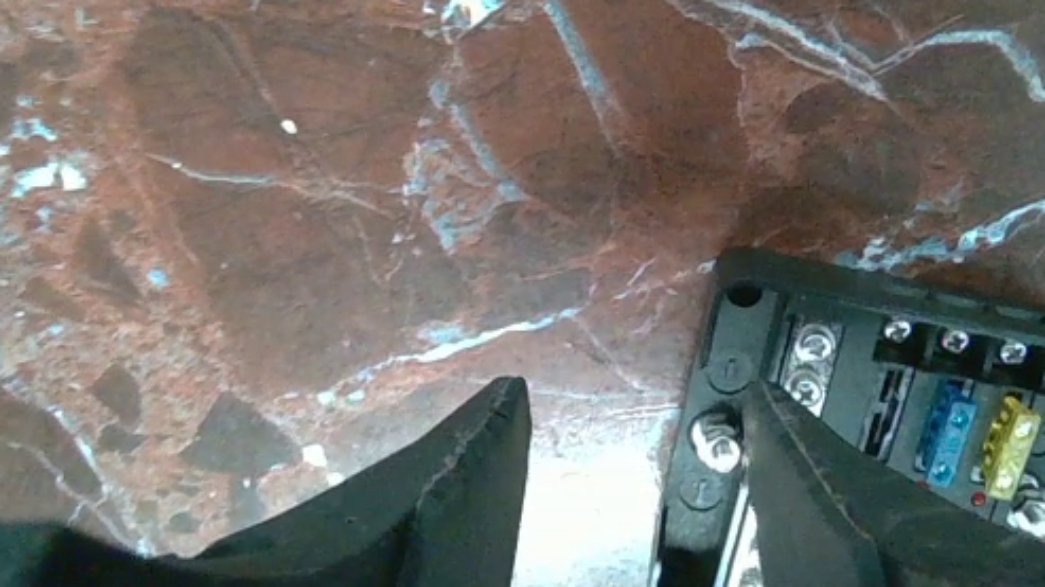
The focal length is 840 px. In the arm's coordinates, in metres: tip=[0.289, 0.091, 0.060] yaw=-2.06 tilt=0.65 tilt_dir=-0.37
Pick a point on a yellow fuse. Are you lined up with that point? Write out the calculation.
Yellow fuse: at (1014, 431)
Going straight down, the gripper lands at: (635, 323)
Offset right in the image ≈ 0.080 m
Offset up in the image ≈ -0.015 m
Image right, in the arm's axes = (cos(yaw), sin(yaw)) = (cos(-2.06), sin(-2.06)) = (-0.470, -0.883)
Image up, in the arm's axes = (-sin(yaw), cos(yaw)) = (0.883, -0.470)
Move = offset right × image right + offset up × image up = 0.080 × (-0.470, -0.883) + (-0.015) × (0.883, -0.470) = (-0.051, -0.064) m
Target = tip + move = (0.289, 0.091) + (-0.051, -0.064) = (0.238, 0.027) m
Length of the move = √((-0.051)² + (-0.064)²) = 0.082 m
Lined up (within 0.02 m)? 0.082 ≥ 0.02, so no
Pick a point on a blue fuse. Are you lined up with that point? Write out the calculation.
Blue fuse: at (954, 410)
Going straight down, the gripper lands at: (635, 323)
Offset right in the image ≈ 0.068 m
Offset up in the image ≈ -0.011 m
Image right, in the arm's axes = (cos(yaw), sin(yaw)) = (cos(-2.06), sin(-2.06)) = (-0.470, -0.883)
Image up, in the arm's axes = (-sin(yaw), cos(yaw)) = (0.883, -0.470)
Move = offset right × image right + offset up × image up = 0.068 × (-0.470, -0.883) + (-0.011) × (0.883, -0.470) = (-0.042, -0.055) m
Target = tip + move = (0.289, 0.091) + (-0.042, -0.055) = (0.247, 0.036) m
Length of the move = √((-0.042)² + (-0.055)²) = 0.069 m
Lined up (within 0.02 m)? 0.069 ≥ 0.02, so no
